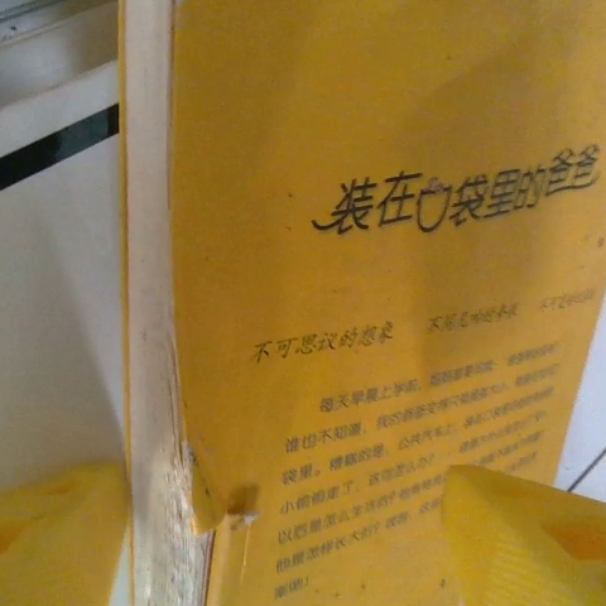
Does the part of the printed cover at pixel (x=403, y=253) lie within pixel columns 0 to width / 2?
No
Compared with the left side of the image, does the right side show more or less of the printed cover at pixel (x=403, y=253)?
More
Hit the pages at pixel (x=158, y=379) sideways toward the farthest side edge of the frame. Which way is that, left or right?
Right
